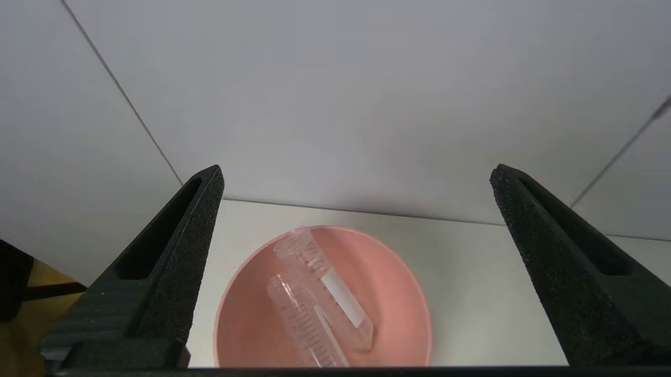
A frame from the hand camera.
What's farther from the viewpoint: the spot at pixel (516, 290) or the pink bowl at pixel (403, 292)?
The spot at pixel (516, 290) is more distant.
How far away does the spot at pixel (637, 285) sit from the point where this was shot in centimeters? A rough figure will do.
The spot at pixel (637, 285) sits about 7 centimeters away.
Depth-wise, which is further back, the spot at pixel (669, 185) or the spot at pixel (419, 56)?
The spot at pixel (669, 185) is deeper.
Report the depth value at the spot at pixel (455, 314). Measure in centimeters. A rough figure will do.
The depth is 30 centimeters.
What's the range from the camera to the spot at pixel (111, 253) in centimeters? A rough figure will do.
Estimated at 60 centimeters.
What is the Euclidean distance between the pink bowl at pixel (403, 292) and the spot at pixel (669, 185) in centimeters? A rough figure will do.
Best guess: 24 centimeters.
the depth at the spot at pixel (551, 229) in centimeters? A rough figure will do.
It's roughly 9 centimeters from the lens.
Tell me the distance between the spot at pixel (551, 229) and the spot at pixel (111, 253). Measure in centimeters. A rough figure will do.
Approximately 70 centimeters.
